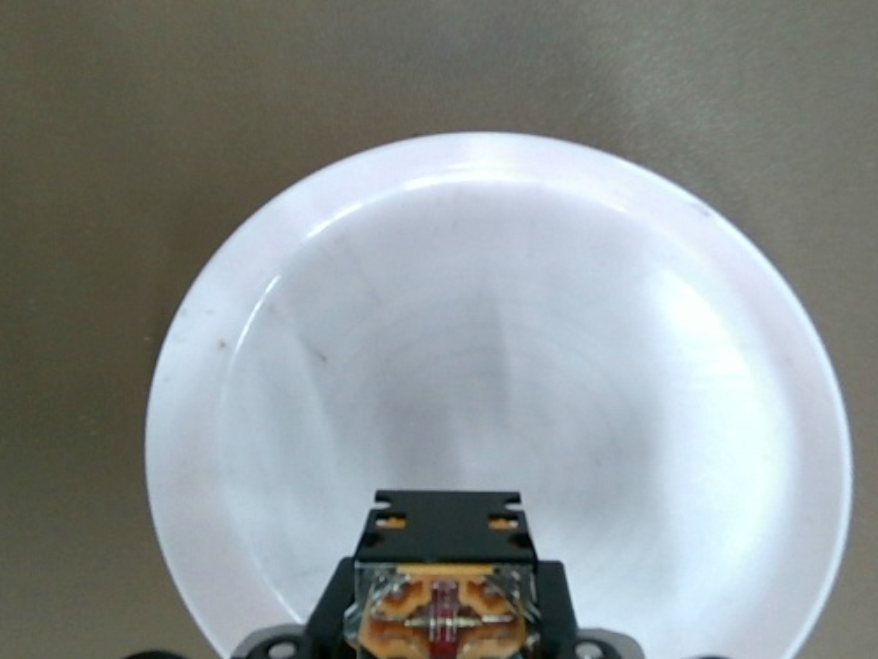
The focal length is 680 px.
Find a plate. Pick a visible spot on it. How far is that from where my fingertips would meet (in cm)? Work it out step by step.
Where the fingertips would meet: at (456, 601), depth: about 16.4 cm
Plate: at (455, 311), depth: about 18.2 cm
Forward = object depth - fingertip depth = 18.2 - 16.4 = 1.8 cm
Right of the fingertips: about -0.1 cm
Down from the fingertips: about -7.1 cm
Straight-line distance = sqrt(forward^2 + right^2 + down^2) = sqrt(1.8^2 + (-0.1)^2 + (-7.1)^2) = 7.3 cm
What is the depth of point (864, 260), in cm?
17.3
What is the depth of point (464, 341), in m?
0.184
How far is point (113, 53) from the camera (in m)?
0.176
